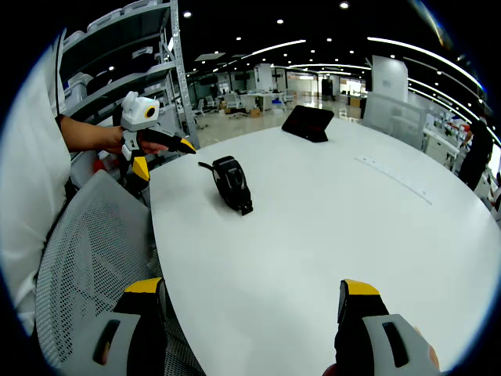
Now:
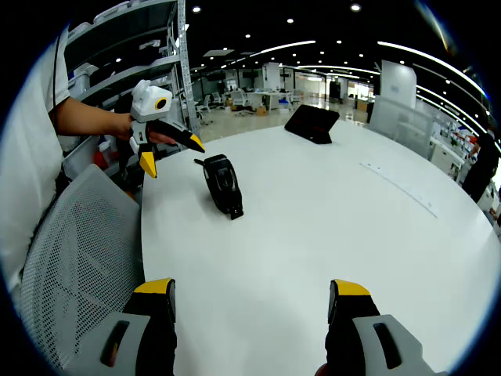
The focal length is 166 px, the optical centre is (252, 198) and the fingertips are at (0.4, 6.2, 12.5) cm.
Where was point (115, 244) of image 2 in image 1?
[127, 246]
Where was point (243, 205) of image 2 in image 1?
[252, 202]
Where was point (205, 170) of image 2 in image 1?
[215, 171]
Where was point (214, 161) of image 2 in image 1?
[223, 163]
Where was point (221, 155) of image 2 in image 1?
[229, 156]
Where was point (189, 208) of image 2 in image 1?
[199, 207]
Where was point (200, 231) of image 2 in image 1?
[210, 229]
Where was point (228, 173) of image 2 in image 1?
[238, 172]
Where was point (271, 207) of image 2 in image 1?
[277, 202]
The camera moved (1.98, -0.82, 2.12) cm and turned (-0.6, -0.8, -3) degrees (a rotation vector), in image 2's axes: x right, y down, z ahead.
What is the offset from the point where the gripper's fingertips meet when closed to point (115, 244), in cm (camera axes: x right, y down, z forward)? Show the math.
In image 1: (127, 246)
Lens distortion: too large to triangulate
Estimated depth: about 20.7 cm
Right of the camera: about -23.9 cm
Down from the camera: about 7.9 cm
Offset = (right, down, depth) - fingertips = (-23.9, 7.9, 20.7) - (0.4, 6.2, 12.5) = (-24.3, 1.7, 8.2) cm
Between the fingers? no
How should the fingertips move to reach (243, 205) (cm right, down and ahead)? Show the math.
In image 1: (252, 202)
Lens distortion: small
Without the rotation = (252, 202) rotated by (0.6, 0.8, 3) degrees = (254, 200)
Parallax in x = 254 - 243 = 11 px
Pixels from centre = 254 - 252 = 2 px
Depth = (focal length * move right - pixels from centre * move ahead) / parallax = (166 * 1.98 - 2 * 2.12) / 11 = (328.68 - 4.24) / 11 = 324.44 / 11 = 29.5 cm
Right of the camera = (x - centre x) * depth / focal length = (243 - 252) * 29.5 / 166 = -1.6 cm
Down from the camera = (y - centre y) * depth / focal length = (205 - 198) * 29.5 / 166 = 1.2 cm
Offset = (right, down, depth) - fingertips = (-1.6, 1.2, 29.5) - (0.4, 6.2, 12.5) = (-2.0, -5.0, 17.0) cm
Between the fingers? no
